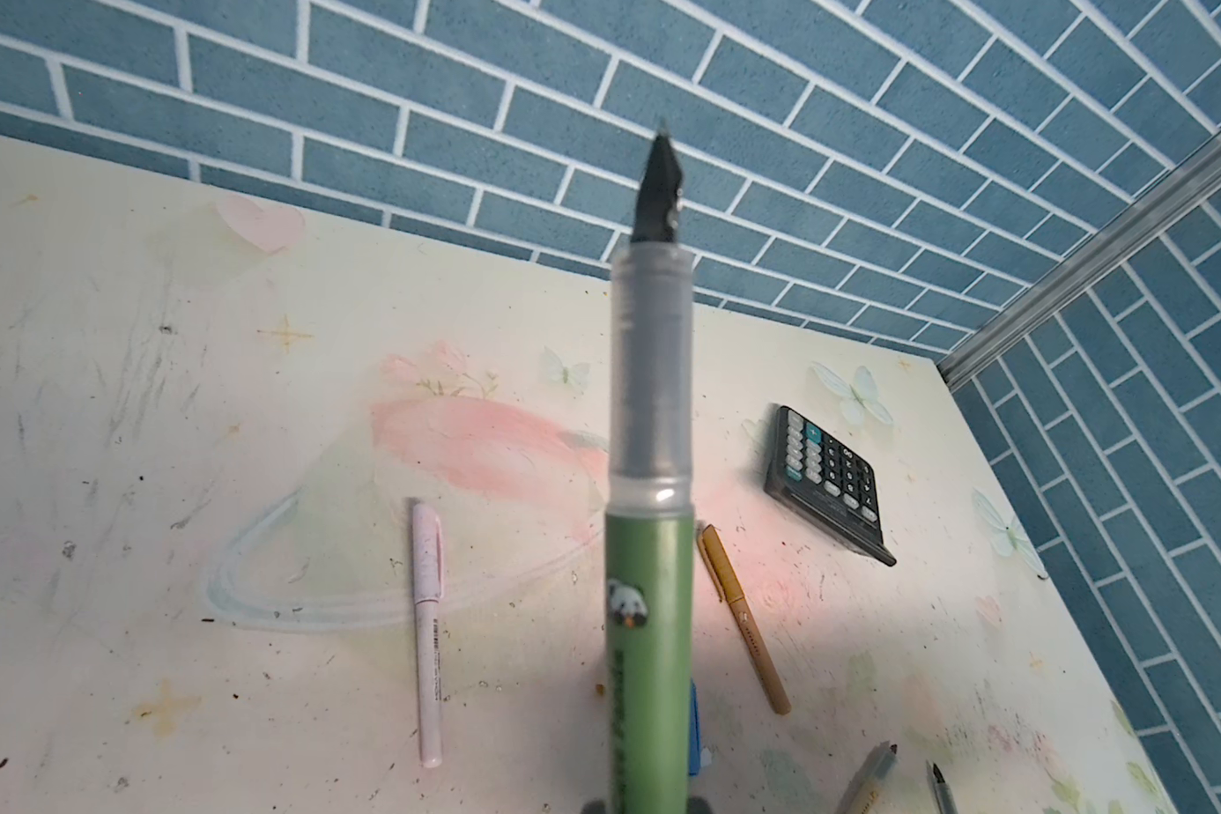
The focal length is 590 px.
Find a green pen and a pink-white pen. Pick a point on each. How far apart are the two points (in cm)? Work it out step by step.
Green pen: at (647, 637), depth ≈ 7.5 cm
Pink-white pen: at (429, 637), depth ≈ 32.6 cm
Offset in the image plane ≈ 13.2 cm
Depth offset = 32.6 - 7.5 = 25.1 cm
Total distance = √(offset in the image plane² + depth offset²) = √(13.2² + 25.1²) = 28.4 cm
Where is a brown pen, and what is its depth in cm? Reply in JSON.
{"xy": [742, 619], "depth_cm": 43.9}
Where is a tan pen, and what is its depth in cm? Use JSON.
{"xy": [852, 810], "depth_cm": 40.2}
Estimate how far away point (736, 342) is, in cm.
61.6
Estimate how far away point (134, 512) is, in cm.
29.7
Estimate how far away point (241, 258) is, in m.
0.393
